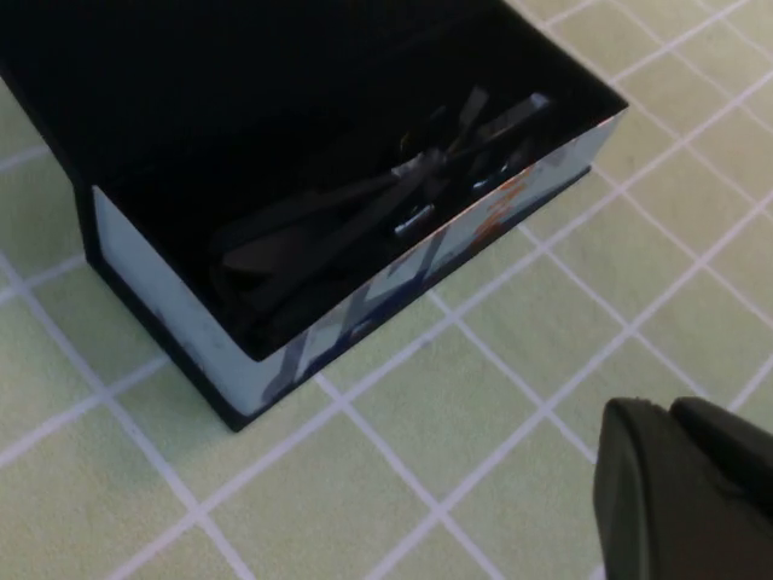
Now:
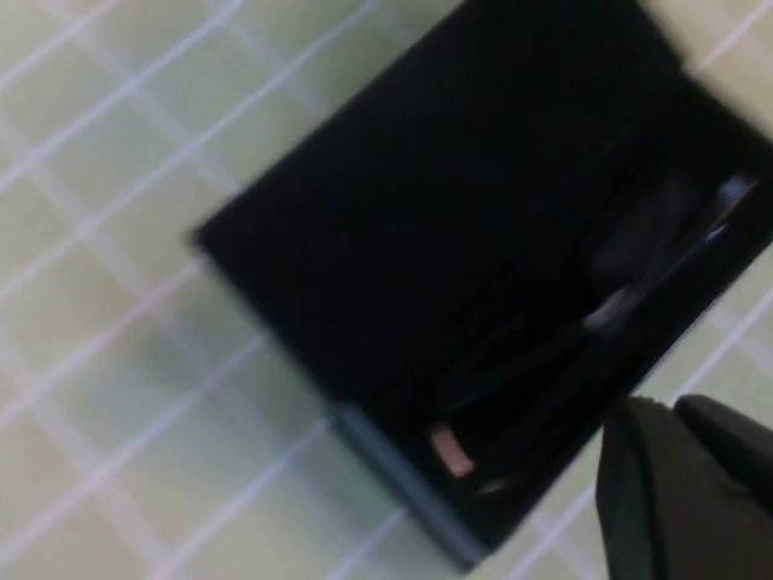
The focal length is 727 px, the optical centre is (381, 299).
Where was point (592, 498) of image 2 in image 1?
[391, 370]
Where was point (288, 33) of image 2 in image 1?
out of view
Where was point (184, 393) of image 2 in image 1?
out of view
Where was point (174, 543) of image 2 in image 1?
out of view
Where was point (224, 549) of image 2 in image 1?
out of view
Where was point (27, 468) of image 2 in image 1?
out of view
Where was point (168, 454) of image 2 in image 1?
out of view
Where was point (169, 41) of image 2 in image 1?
out of view
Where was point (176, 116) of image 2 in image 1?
out of view
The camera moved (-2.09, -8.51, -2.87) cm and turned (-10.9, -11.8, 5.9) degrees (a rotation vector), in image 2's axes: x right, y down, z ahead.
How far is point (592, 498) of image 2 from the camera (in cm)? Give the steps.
Same point in image 1: (391, 370)
Lens distortion: small
Corrected for the turn = (391, 370) rotated by (10.9, 11.8, -5.9) degrees = (544, 222)
Shift in y = 222 - 498 = -276 px
Pixels from centre = 222 - 299 = -77 px
Depth = (focal length * move down - pixels from centre * move ahead) / shift = (727 * (-8.51) - (-77) * (-2.87)) / (-276) = (-6186.77 - 220.99) / (-276) = -6407.76 / (-276) = 23.2 cm
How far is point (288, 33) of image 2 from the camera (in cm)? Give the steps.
Same point in image 1: out of view, so can't triangulate
Estimated depth ≈ 31.6 cm
